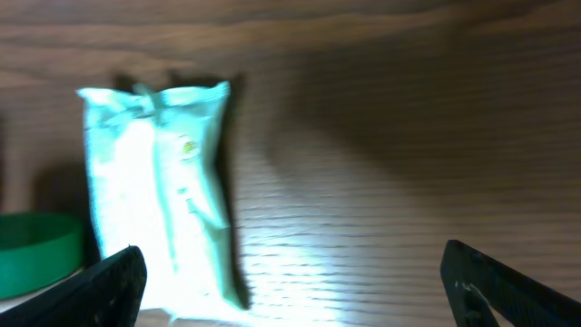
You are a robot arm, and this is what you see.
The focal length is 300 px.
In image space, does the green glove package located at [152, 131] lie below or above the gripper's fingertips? The green glove package located at [152, 131] appears above the gripper's fingertips in the frame.
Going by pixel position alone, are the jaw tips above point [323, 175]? No.
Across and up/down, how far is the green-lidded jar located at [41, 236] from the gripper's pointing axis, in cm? The sideways and vertical offset from the gripper's axis to the green-lidded jar located at [41, 236] is 13.0 centimetres to the left and 2.8 centimetres down.
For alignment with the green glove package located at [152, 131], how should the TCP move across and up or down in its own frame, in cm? It's 6.5 centimetres to the left and 2.6 centimetres up in the gripper's frame.
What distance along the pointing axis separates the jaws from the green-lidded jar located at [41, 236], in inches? About 2.0 inches along the axis.
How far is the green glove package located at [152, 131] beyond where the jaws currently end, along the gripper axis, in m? Approximately 0.062 metres.
